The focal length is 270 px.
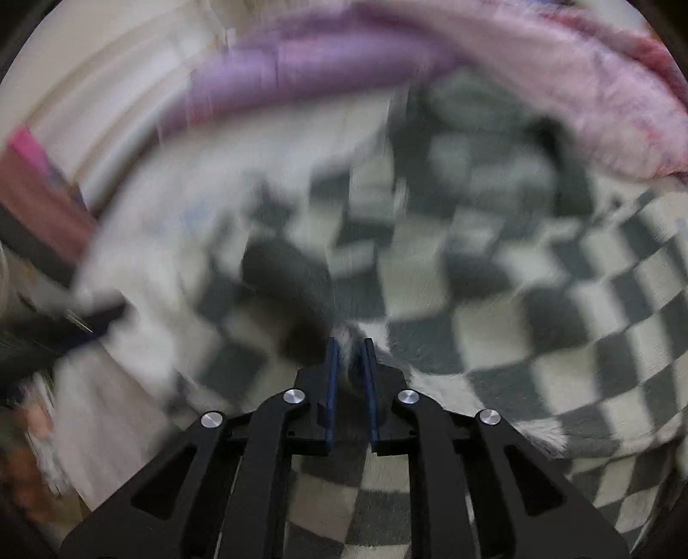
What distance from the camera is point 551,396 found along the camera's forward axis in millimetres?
121

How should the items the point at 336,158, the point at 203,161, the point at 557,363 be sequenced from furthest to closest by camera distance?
the point at 203,161 > the point at 336,158 > the point at 557,363

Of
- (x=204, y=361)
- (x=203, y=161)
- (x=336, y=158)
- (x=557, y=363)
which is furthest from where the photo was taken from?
(x=203, y=161)

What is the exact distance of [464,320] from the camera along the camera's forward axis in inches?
6.39

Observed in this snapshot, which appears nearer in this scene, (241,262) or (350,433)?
(350,433)

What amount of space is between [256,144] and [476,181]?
24.8cm

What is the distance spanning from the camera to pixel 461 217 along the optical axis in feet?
0.608

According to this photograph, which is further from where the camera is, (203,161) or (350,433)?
(203,161)

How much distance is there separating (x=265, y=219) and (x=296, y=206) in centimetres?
3.0

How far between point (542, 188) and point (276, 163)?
0.844 feet

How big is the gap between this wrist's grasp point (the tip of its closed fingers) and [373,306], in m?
0.054

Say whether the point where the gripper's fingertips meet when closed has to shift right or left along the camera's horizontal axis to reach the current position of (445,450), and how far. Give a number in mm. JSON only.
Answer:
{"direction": "right", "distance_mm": 25}

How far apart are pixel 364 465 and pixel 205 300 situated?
174mm

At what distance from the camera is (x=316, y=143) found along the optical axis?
0.245 m

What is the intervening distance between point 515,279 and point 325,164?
0.615 feet

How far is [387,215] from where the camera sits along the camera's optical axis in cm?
19.9

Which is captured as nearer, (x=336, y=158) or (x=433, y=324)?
(x=433, y=324)

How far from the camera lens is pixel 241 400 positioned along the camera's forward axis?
0.511 feet

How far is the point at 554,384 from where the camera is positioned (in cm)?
12.4

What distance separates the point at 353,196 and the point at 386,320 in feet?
0.343

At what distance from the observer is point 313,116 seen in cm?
27.1

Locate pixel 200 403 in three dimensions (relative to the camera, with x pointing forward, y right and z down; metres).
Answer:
(0.161, -0.107, 0.090)

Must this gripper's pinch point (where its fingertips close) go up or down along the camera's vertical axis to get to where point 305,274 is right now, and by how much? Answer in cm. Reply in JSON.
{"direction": "up", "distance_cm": 4.1}

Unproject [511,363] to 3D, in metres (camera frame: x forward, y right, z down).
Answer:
(0.142, 0.109, 0.053)

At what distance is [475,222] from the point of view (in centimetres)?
18.1

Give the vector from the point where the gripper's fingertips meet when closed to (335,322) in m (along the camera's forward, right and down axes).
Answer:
(0.039, -0.007, -0.011)

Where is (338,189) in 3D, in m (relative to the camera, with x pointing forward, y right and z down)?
(0.216, -0.005, -0.078)
